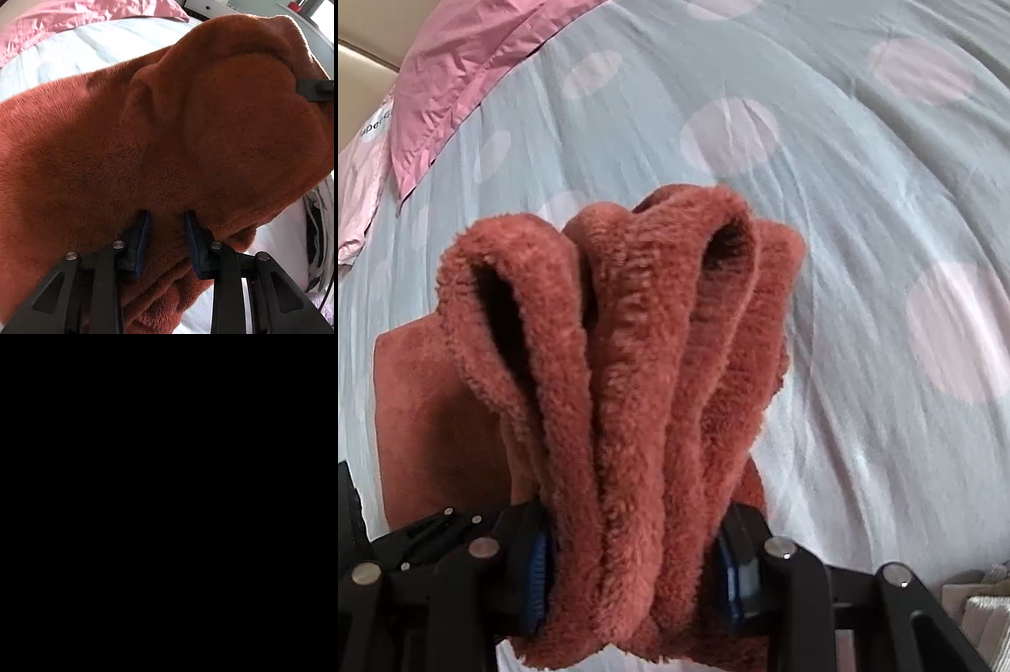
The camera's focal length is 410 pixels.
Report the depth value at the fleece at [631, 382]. 2.8 inches
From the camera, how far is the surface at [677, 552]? 3.0 inches
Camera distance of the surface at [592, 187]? 12.1 inches
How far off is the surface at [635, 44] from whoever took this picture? 12.7 inches
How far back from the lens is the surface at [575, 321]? 2.8 inches
